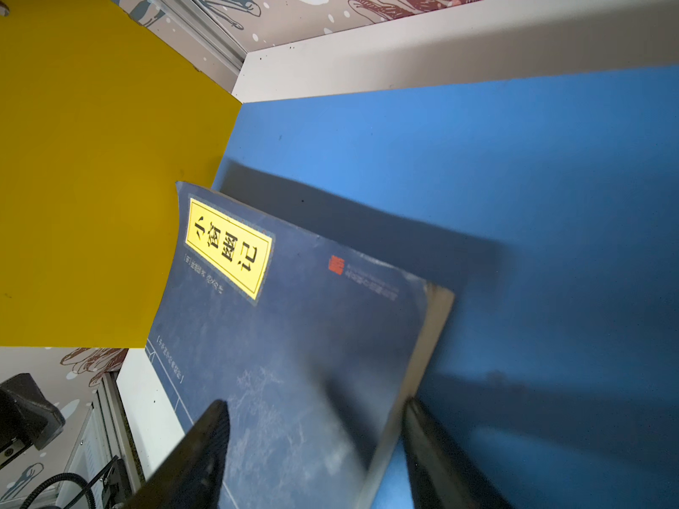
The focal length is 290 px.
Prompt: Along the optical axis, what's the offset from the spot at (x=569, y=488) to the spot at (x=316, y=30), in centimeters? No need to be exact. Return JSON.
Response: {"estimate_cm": 37}

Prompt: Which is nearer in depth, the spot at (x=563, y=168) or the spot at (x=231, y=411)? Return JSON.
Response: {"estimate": "spot at (x=563, y=168)"}

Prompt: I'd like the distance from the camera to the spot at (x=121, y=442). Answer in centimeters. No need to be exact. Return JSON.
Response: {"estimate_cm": 50}

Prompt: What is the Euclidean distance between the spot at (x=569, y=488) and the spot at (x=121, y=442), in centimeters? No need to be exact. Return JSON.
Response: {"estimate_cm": 68}

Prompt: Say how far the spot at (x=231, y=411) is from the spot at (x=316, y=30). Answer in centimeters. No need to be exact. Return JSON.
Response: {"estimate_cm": 51}

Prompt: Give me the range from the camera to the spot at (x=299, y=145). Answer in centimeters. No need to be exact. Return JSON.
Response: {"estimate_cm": 17}

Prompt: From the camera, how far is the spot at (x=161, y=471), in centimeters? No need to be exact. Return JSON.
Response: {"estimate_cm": 6}

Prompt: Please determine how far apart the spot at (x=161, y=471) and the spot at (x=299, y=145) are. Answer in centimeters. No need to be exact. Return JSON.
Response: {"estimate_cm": 15}

